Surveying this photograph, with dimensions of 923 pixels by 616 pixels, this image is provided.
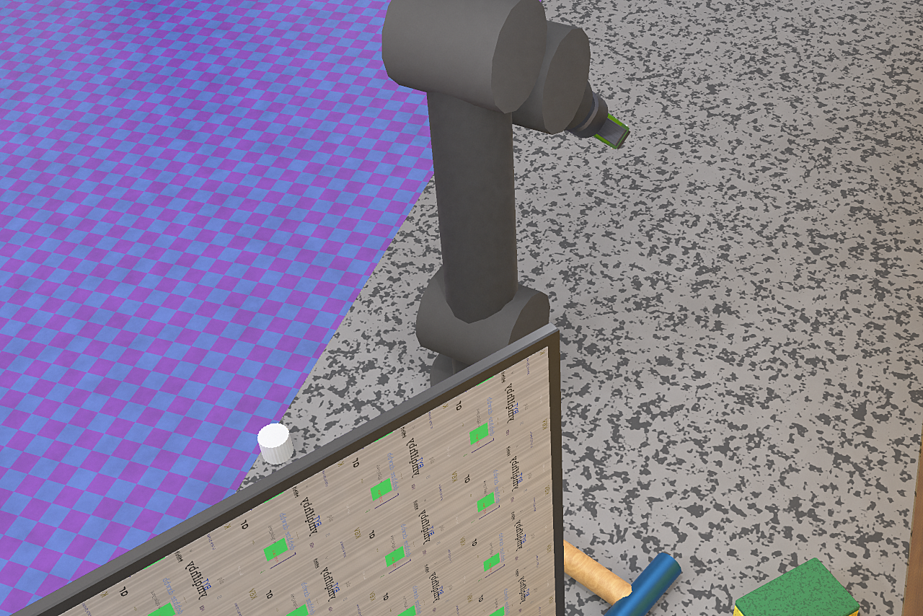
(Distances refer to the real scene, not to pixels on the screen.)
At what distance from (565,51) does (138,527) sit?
1.336 metres

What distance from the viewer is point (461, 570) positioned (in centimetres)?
73.0

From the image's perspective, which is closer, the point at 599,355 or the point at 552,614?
the point at 552,614

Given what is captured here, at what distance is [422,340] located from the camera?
3.763 feet

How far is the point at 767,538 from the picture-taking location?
3.509ft

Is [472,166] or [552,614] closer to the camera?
[552,614]

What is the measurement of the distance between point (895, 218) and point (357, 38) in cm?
201.9

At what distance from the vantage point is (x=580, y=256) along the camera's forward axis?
1379 mm

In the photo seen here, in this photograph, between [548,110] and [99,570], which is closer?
[99,570]

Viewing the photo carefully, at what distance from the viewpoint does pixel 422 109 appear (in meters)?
2.839

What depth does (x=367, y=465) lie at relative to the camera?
2.002 feet

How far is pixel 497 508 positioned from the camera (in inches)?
28.04

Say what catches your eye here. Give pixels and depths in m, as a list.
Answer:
- cap (275,443): 1.163 m

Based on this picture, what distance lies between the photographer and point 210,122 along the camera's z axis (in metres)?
2.866

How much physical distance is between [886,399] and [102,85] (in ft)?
8.000

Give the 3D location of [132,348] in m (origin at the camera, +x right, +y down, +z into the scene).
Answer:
(-0.673, 0.083, 2.291)

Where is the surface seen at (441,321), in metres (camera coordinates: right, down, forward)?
(-0.020, 0.013, 1.121)

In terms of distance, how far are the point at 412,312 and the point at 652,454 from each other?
0.342m
